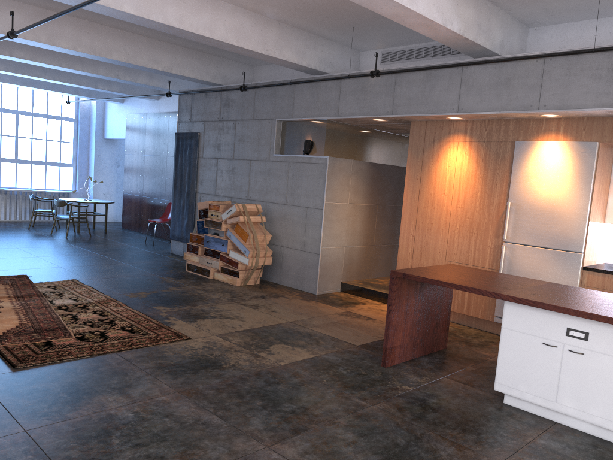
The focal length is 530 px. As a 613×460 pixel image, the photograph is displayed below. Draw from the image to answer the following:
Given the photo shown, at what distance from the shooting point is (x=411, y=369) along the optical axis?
17.1 ft

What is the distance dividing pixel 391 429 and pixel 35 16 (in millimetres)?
7822

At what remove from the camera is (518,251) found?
647 centimetres

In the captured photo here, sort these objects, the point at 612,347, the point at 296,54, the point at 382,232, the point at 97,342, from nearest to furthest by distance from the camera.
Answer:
the point at 612,347 → the point at 97,342 → the point at 296,54 → the point at 382,232

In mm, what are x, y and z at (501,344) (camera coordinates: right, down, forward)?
(1458, 866, 4483)

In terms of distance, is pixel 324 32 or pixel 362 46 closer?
pixel 324 32

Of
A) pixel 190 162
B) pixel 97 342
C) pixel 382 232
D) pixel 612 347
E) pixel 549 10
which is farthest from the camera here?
pixel 190 162

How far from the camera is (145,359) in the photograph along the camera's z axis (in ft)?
16.0

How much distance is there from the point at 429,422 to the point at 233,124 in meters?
7.05

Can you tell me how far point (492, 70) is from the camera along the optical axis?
6.19 meters

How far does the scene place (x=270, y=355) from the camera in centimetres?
526

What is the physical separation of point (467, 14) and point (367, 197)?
359 centimetres

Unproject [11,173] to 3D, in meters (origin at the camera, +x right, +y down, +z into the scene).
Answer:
(-8.71, -1.87, 14.55)

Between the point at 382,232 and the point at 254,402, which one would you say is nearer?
the point at 254,402

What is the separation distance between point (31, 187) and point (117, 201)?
232cm

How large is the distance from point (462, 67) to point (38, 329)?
220 inches

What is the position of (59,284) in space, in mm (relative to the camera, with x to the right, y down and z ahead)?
(-3778, 597, 7432)

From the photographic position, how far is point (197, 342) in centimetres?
548

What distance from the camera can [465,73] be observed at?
644 centimetres

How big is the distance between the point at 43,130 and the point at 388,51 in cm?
1112

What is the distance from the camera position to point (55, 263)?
905cm

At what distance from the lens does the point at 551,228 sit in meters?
6.19

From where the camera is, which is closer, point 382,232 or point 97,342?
point 97,342
